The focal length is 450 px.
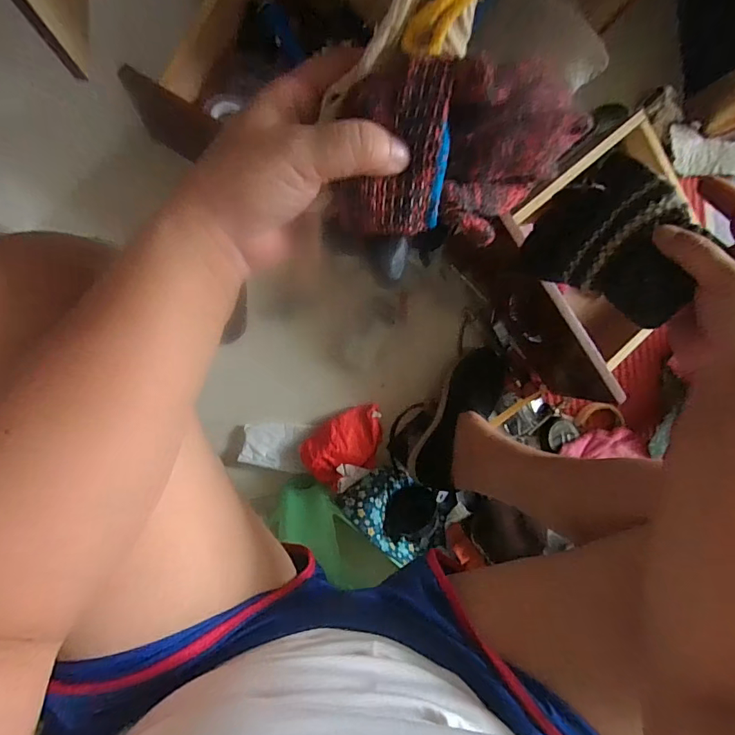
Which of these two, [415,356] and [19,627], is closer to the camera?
[19,627]

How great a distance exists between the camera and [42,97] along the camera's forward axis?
635mm

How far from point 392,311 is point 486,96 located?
530mm

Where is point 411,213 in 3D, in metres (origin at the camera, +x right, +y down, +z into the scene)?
(0.022, -0.076, 0.224)

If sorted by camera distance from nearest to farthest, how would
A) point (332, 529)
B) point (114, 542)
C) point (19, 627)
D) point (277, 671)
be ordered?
point (19, 627) → point (114, 542) → point (277, 671) → point (332, 529)

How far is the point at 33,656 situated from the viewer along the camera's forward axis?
195mm

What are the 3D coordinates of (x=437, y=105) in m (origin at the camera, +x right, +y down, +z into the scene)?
(0.030, -0.112, 0.194)

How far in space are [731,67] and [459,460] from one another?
74.7 centimetres

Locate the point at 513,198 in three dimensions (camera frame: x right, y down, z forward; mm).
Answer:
(84, -97, 262)

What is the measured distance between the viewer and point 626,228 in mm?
325

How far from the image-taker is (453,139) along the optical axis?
21.2 cm

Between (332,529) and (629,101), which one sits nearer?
(332,529)

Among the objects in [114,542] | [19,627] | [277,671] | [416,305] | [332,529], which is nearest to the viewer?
[19,627]

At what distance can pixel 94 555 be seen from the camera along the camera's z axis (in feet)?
0.701

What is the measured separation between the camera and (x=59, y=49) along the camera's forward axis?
0.505 meters

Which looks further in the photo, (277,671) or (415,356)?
(415,356)

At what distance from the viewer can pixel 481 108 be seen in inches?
7.79

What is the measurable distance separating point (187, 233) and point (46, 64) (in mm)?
668

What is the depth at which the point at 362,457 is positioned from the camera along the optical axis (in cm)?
68.6

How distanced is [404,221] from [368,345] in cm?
50.1

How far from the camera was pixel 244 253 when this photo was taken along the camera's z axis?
22.5 cm

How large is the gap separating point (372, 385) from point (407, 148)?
0.542m

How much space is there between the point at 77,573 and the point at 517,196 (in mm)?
298
